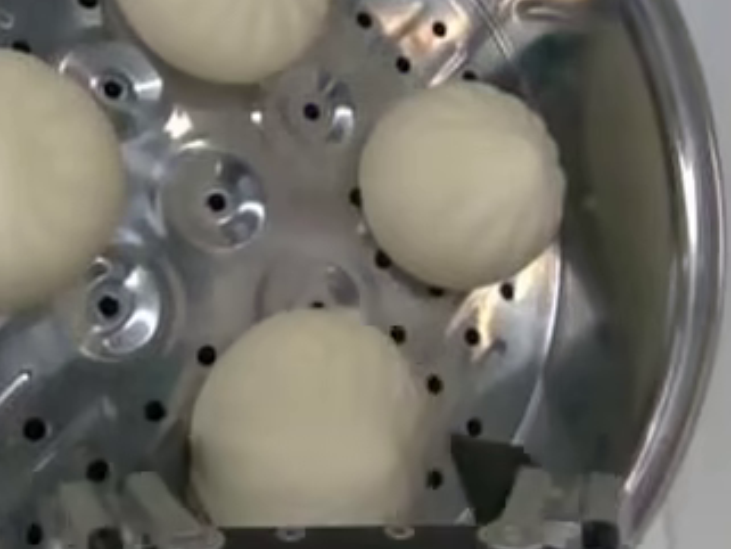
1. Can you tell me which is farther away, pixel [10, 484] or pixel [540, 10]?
pixel [540, 10]
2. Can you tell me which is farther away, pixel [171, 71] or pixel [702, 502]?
pixel [702, 502]
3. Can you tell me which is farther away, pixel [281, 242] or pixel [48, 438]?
pixel [281, 242]
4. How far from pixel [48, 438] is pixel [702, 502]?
28.9 cm
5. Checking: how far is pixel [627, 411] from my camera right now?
23.7 cm
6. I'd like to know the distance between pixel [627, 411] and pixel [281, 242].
12.1 cm
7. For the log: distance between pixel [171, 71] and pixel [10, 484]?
14.0 cm
